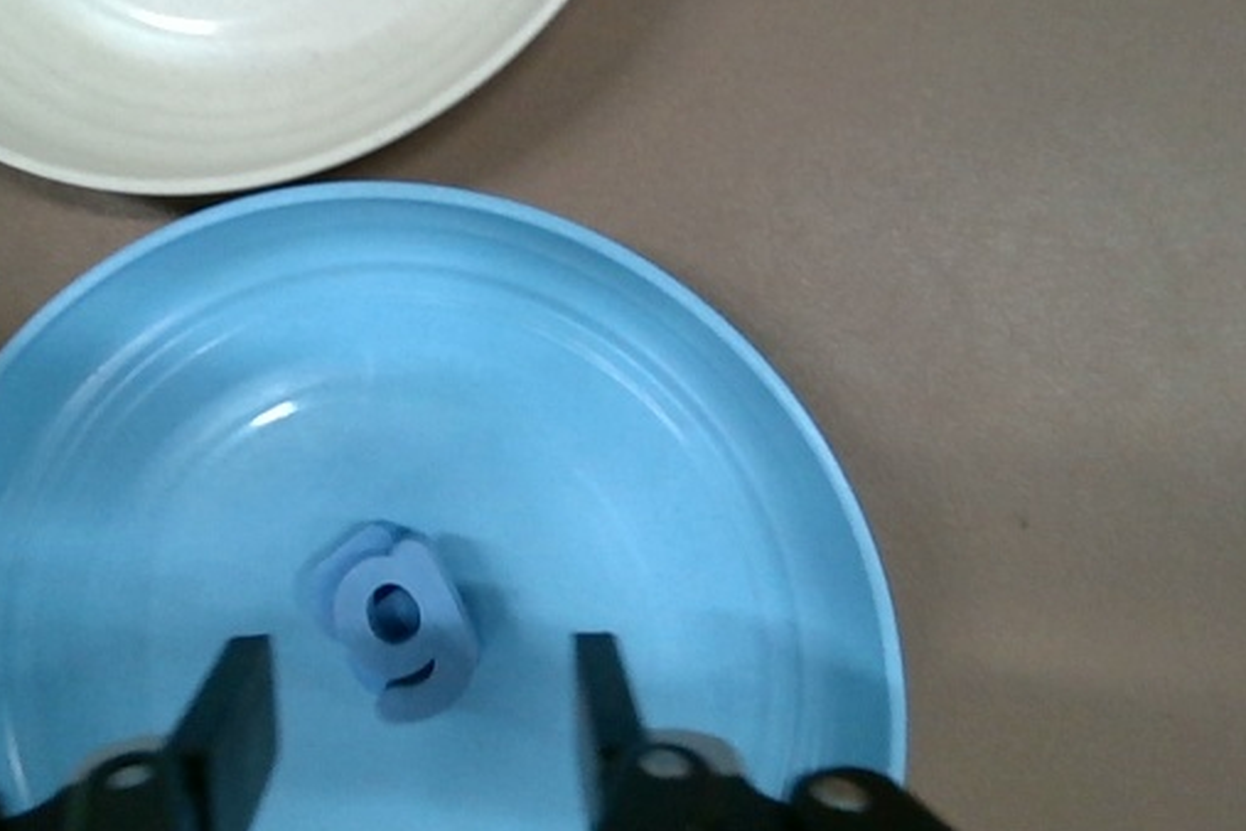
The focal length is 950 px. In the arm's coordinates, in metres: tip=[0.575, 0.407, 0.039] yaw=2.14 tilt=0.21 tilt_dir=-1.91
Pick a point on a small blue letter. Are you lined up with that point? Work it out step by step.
Small blue letter: pixel (396, 620)
Spot straight below the gripper: (443, 637)
Error right in the picture ≈ -0.010 m
Error up in the picture ≈ 0.001 m
Picture right, in the arm's axes = (cos(yaw), sin(yaw)) = (cos(2.14), sin(2.14)) = (-0.539, 0.842)
Picture up, in the arm's axes = (-sin(yaw), cos(yaw)) = (-0.842, -0.539)
Move = error right * picture right + error up * picture up = -0.010 * (-0.539, 0.842) + 0.001 * (-0.842, -0.539) = (0.005, -0.009) m
Goal = tip + move = (0.575, 0.407) + (0.005, -0.009) = (0.580, 0.398) m
Distance to move = sqrt(0.005^2 + (-0.009)^2) = 0.010 m
Lined up (within 0.02 m)? 0.010 < 0.02, so yes
